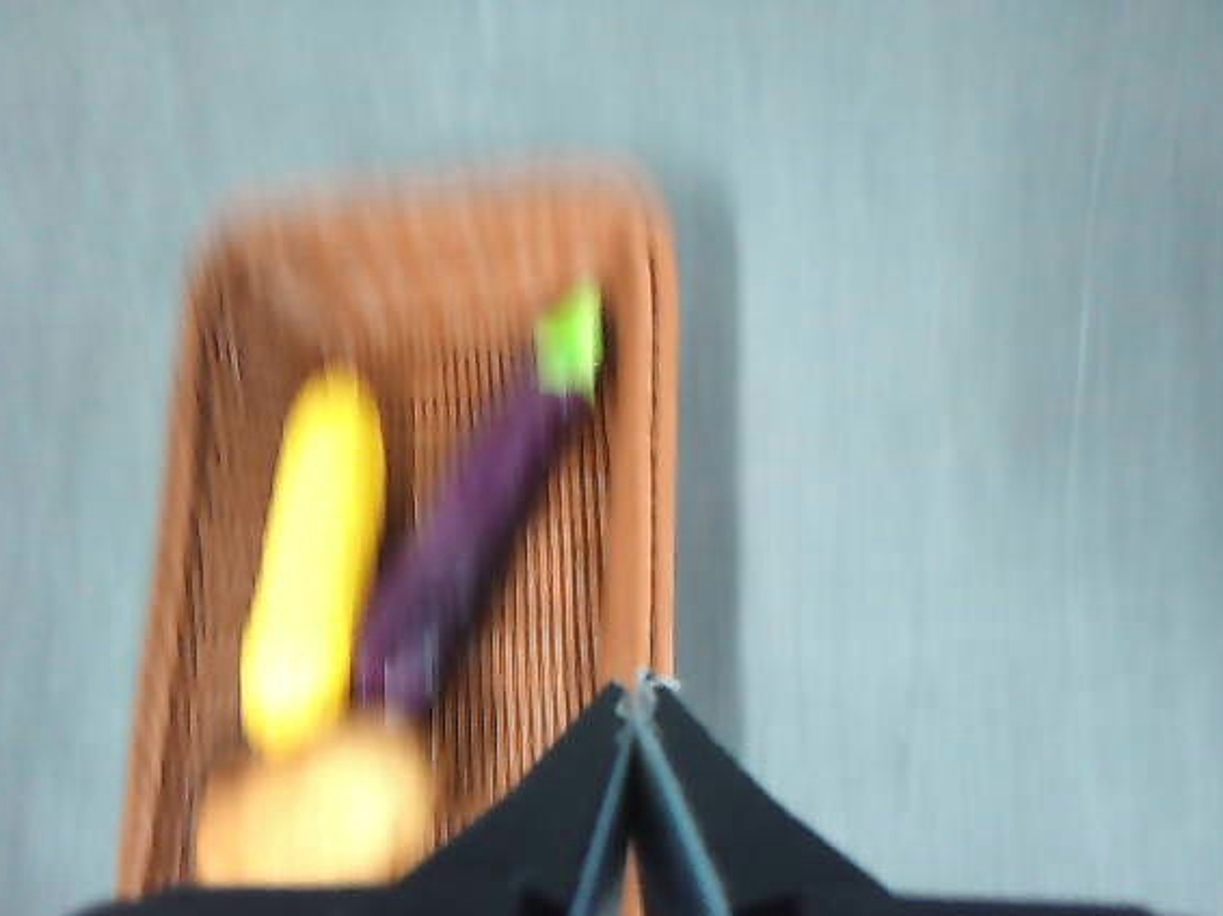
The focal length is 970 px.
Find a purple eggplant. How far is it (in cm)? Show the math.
Position in the image: (439, 573)
Endpoints: (369, 705), (595, 287)
Size in pixels = sqrt((595 - 369)^2 + (705 - 287)^2) = 475 px
Physical size: about 17.8 cm
Depth = focal length * physical size / size in pixels = 970 * 17.8 / 475 = 36.3 cm
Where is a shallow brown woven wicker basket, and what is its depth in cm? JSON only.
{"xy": [420, 281], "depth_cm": 40.4}
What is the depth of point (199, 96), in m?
0.47
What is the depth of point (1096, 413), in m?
0.38
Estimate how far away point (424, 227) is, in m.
0.38
